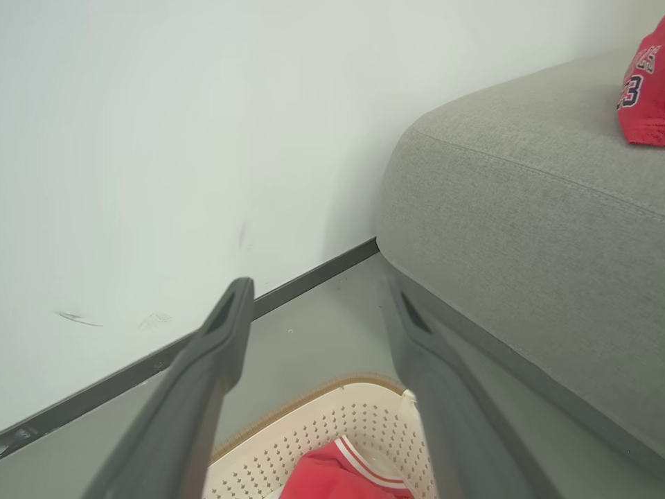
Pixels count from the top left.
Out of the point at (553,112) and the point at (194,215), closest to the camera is the point at (553,112).
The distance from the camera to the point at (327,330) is 613 mm.
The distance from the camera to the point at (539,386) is 456 mm.
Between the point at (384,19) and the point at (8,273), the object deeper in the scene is the point at (384,19).
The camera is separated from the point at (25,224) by 358 mm.
